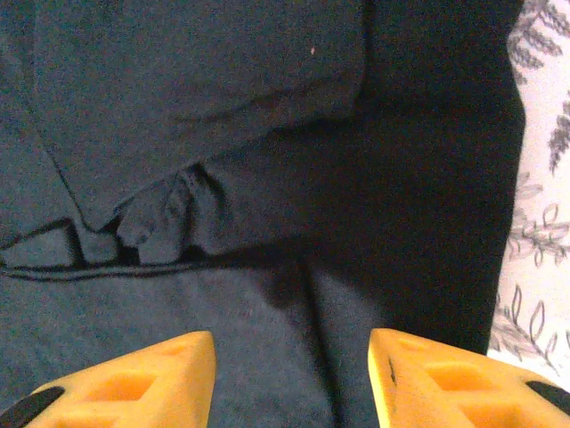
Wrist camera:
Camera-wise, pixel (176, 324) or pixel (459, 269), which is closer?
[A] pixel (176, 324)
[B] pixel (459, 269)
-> [B]
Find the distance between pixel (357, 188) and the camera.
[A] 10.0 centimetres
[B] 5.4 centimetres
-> [A]
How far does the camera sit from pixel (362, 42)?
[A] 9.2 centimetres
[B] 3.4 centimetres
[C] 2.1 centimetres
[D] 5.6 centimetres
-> [A]
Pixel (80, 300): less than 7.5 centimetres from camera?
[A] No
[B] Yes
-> [A]
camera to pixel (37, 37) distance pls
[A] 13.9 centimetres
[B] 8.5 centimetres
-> [A]
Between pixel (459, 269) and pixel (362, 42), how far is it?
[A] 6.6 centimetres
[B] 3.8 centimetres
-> [A]
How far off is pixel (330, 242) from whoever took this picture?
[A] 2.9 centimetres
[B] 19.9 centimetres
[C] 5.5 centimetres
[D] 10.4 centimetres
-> [D]
